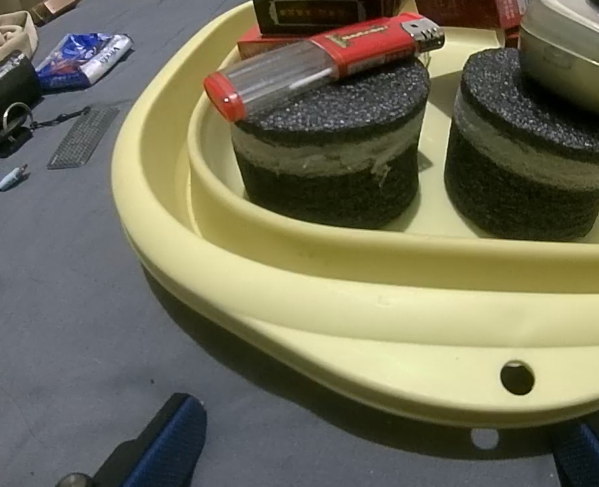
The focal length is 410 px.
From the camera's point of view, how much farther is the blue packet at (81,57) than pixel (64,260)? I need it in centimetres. 9.8 cm
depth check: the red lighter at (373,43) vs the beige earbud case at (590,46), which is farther the red lighter
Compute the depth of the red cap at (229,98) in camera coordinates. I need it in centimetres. 10.8 cm
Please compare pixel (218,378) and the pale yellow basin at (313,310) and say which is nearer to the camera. the pale yellow basin at (313,310)
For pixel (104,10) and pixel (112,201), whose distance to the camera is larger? pixel (104,10)
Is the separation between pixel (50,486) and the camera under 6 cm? no
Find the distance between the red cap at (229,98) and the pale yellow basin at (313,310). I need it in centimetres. 6.4 cm
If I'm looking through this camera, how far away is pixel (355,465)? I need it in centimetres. 9.4 cm
